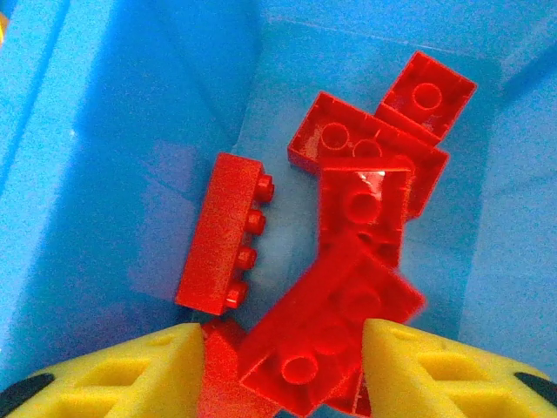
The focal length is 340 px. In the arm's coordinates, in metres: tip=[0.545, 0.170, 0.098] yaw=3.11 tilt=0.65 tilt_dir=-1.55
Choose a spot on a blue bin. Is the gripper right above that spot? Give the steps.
Blue bin: at (124, 93)
Spot straight below the gripper: (286, 327)
Error right in the picture ~ -0.033 m
Error up in the picture ~ 0.058 m
Picture right, in the arm's axes = (cos(yaw), sin(yaw)) = (cos(3.11), sin(3.11)) = (-1.000, 0.032)
Picture up, in the arm's axes = (-sin(yaw), cos(yaw)) = (-0.032, -1.000)
Move = error right * picture right + error up * picture up = -0.033 * (-1.000, 0.032) + 0.058 * (-0.032, -1.000) = (0.031, -0.059) m
New position = tip + move = (0.545, 0.170) + (0.031, -0.059) = (0.576, 0.111) m
Distance to move = sqrt(0.031**2 + (-0.059)**2) = 0.067 m
Lined up (within 0.02 m)? 0.067 >= 0.02, so no
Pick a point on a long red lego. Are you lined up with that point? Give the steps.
Long red lego: at (211, 287)
Spot straight below the gripper: (286, 327)
Error right in the picture ~ -0.028 m
Error up in the picture ~ 0.014 m
Picture right, in the arm's axes = (cos(yaw), sin(yaw)) = (cos(3.11), sin(3.11)) = (-1.000, 0.032)
Picture up, in the arm's axes = (-sin(yaw), cos(yaw)) = (-0.032, -1.000)
Move = error right * picture right + error up * picture up = -0.028 * (-1.000, 0.032) + 0.014 * (-0.032, -1.000) = (0.028, -0.015) m
New position = tip + move = (0.545, 0.170) + (0.028, -0.015) = (0.573, 0.155) m
Distance to move = sqrt(0.028**2 + (-0.015)**2) = 0.032 m
Lined up (within 0.02 m)? 0.032 >= 0.02, so no
